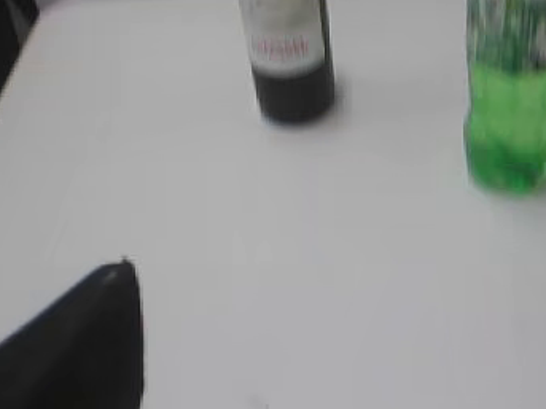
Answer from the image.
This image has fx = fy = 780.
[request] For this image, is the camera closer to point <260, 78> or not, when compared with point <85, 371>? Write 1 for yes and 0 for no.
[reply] 0
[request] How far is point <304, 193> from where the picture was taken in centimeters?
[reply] 51.6 cm.
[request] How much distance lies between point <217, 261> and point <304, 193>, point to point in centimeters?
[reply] 7.5 cm.
